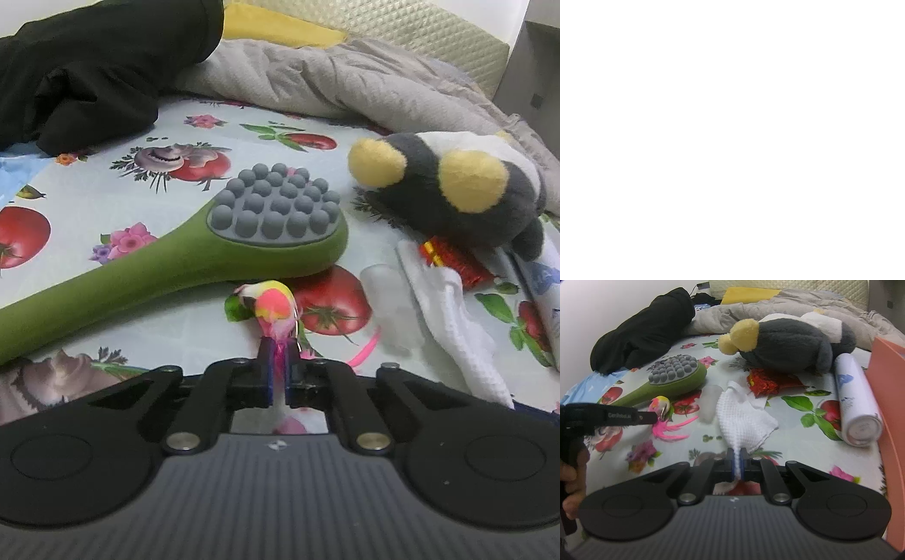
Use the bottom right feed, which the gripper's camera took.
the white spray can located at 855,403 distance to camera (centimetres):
15.9
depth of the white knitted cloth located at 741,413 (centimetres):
20.1
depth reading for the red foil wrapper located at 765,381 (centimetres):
26.0
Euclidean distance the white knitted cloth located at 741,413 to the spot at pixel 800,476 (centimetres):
13.2
